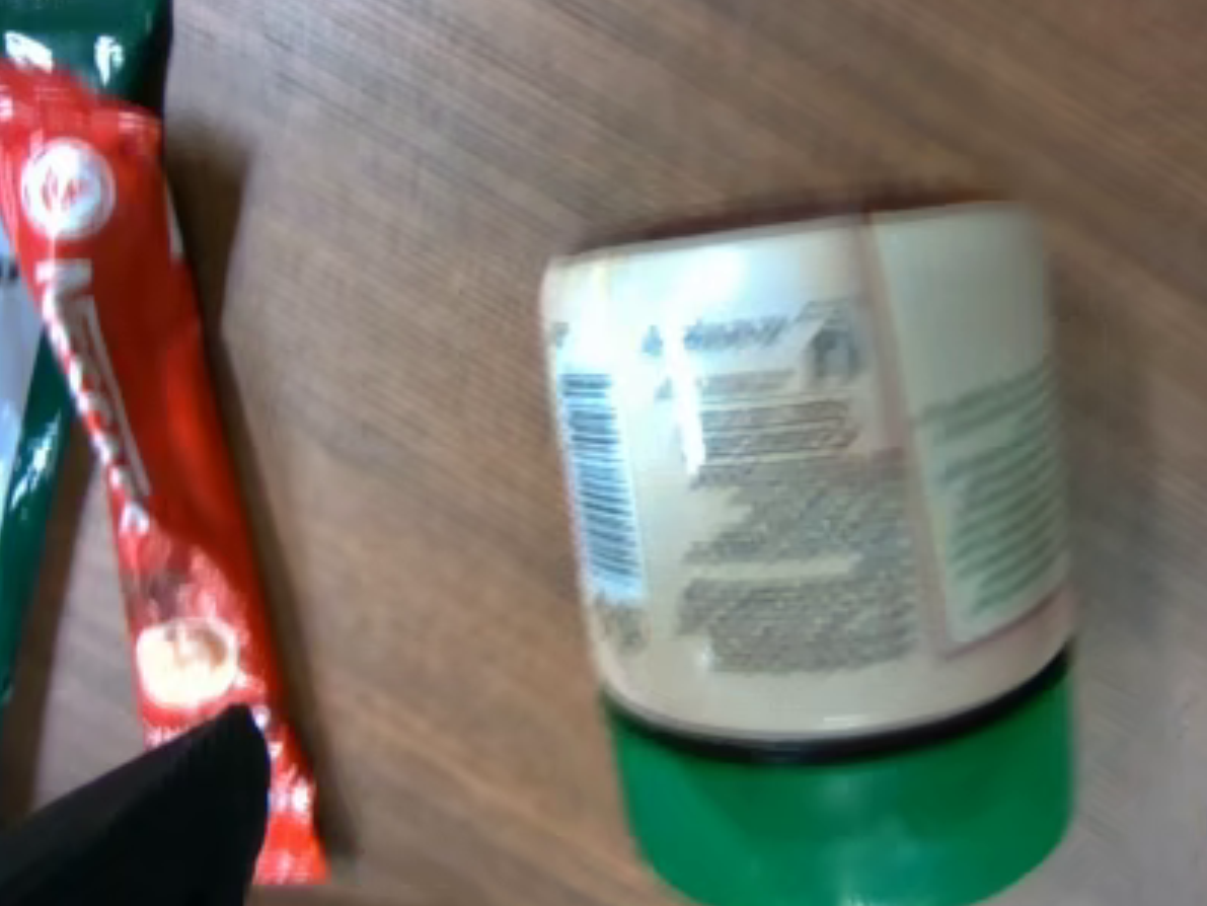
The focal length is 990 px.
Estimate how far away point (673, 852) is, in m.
0.13
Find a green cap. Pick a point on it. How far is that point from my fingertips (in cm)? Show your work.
Where the fingertips would meet: pixel (739, 769), depth ~ 9.5 cm
Green cap: pixel (816, 846), depth ~ 11.8 cm
Forward = object depth - fingertip depth = 11.8 - 9.5 = 2.3 cm
Right of the fingertips ~ 0.9 cm
Down from the fingertips ~ 1.8 cm
Distance = sqrt(forward**2 + right**2 + down**2) = sqrt(2.3**2 + 0.9**2 + 1.8**2) = 3.1 cm
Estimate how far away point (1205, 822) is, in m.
0.18
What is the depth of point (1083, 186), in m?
0.17
